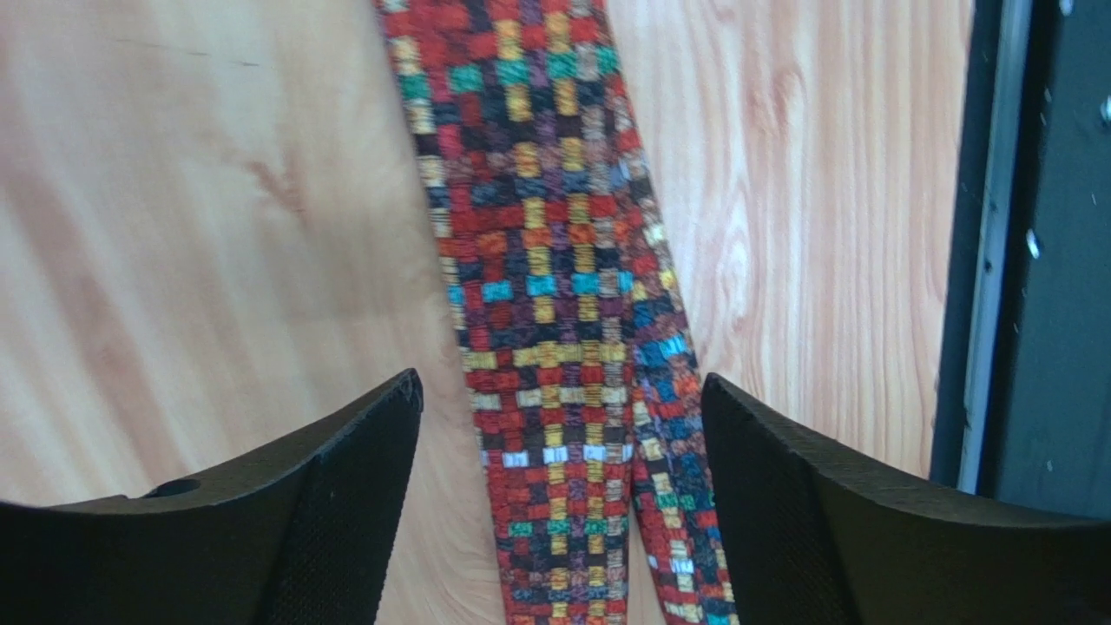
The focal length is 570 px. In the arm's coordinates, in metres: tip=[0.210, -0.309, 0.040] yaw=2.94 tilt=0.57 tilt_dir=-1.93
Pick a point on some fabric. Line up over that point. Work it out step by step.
Fabric: pixel (580, 365)
Where the gripper would land: (552, 353)
Offset right in the image ≈ 0.009 m
Offset up in the image ≈ -0.004 m
Image right, in the arm's axes = (cos(yaw), sin(yaw)) = (cos(2.94), sin(2.94)) = (-0.980, 0.200)
Image up, in the arm's axes = (-sin(yaw), cos(yaw)) = (-0.200, -0.980)
Move = offset right × image right + offset up × image up = 0.009 × (-0.980, 0.200) + (-0.004) × (-0.200, -0.980) = (-0.008, 0.006) m
Target = tip + move = (0.210, -0.309) + (-0.008, 0.006) = (0.202, -0.303) m
Length of the move = √((-0.008)² + 0.006²) = 0.010 m
Lined up before the move (within 0.02 m)? 0.010 < 0.02, so yes
